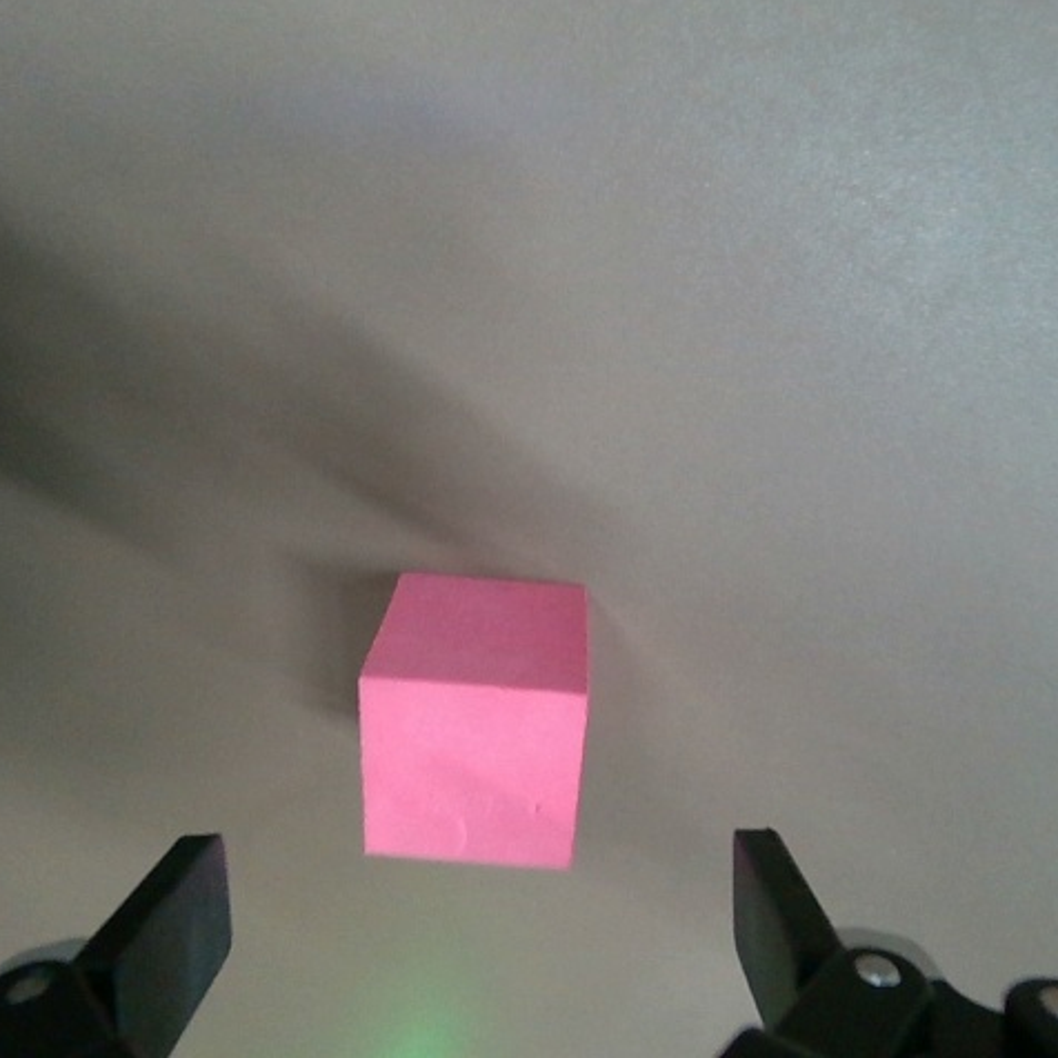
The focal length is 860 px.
Q: How wide should I open the fingers to get around the red block in mm?
A: 58 mm
Q: Say the depth of the red block. Give it in mm.
A: 222 mm
